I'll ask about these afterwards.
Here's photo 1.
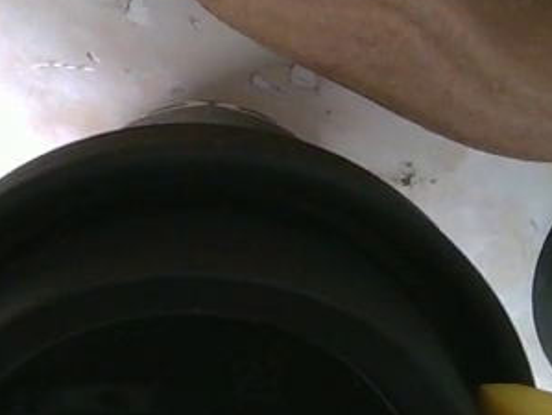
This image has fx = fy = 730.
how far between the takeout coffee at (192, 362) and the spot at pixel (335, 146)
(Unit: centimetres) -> About 13 cm.
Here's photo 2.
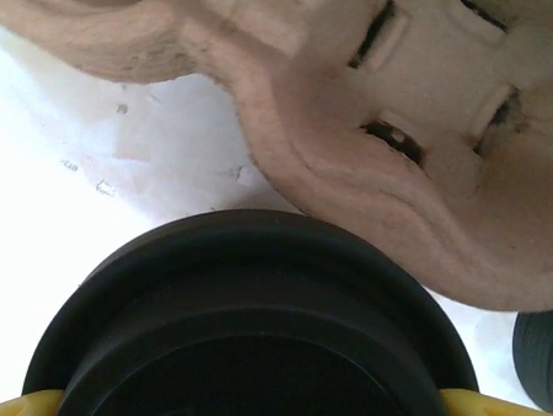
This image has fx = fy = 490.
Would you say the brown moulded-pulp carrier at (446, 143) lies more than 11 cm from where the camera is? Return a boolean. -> True
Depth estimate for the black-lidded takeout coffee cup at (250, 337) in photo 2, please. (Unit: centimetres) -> About 8 cm.
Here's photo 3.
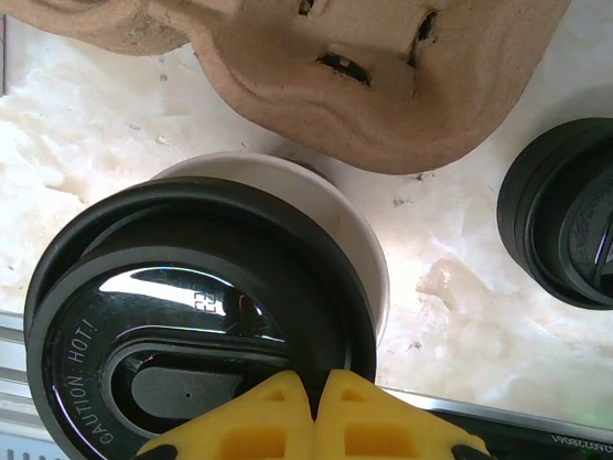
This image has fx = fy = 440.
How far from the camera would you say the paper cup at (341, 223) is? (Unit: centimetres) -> About 13 cm.
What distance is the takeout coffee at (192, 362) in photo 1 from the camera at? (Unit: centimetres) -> About 8 cm.
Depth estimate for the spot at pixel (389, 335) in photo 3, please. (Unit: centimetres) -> About 25 cm.
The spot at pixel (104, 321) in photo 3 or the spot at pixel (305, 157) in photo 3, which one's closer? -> The spot at pixel (104, 321) in photo 3.
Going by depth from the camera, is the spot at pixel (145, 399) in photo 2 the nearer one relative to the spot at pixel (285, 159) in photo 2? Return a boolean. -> True
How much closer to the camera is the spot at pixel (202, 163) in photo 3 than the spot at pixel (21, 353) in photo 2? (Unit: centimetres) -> 7 cm.
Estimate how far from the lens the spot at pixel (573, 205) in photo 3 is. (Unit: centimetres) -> About 18 cm.
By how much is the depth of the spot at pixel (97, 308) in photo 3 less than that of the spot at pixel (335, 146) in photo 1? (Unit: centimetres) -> 11 cm.
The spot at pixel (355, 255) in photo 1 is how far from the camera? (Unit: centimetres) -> About 9 cm.
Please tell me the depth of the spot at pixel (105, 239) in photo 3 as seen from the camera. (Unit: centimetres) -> About 10 cm.
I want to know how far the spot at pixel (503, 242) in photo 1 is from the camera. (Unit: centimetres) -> About 22 cm.
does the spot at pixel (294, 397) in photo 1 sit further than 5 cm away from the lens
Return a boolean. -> True
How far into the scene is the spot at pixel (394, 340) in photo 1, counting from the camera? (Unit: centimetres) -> About 8 cm.
